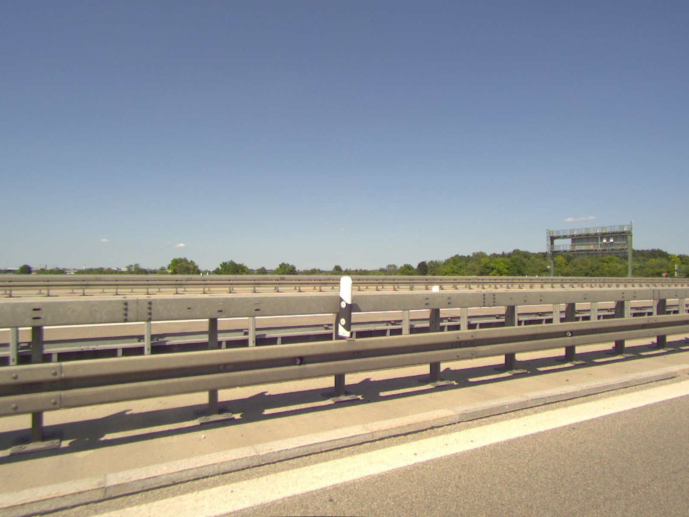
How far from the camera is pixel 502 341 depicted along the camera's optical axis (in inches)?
205

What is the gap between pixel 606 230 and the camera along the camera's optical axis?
8101 centimetres

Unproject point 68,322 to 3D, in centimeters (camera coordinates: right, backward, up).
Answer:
(-204, -302, -45)

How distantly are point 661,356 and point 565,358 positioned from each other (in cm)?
234

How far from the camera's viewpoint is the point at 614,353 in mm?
6998

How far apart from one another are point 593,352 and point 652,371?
3.52 ft

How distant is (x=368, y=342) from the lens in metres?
9.34

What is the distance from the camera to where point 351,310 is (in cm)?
427

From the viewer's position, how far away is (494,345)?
5062mm

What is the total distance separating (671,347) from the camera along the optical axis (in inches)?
302

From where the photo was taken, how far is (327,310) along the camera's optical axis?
4169 millimetres

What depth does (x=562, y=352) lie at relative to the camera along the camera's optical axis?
638cm

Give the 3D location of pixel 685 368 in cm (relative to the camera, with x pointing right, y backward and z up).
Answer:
(498, -649, -155)

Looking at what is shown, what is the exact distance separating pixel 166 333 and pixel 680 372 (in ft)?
23.5

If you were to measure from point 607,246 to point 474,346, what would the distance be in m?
89.7

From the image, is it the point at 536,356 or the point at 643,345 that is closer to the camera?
the point at 536,356

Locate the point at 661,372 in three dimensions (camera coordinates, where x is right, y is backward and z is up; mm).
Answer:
(4303, -6004, -1498)

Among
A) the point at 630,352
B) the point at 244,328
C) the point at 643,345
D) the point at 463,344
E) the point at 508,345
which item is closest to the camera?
the point at 463,344

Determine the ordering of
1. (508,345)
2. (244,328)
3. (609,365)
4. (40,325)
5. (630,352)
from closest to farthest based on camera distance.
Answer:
1. (40,325)
2. (508,345)
3. (244,328)
4. (609,365)
5. (630,352)

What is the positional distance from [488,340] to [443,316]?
3006 mm

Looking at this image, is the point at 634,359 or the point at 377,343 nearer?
the point at 634,359

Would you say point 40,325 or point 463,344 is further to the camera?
point 463,344

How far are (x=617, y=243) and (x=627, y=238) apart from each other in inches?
71.1
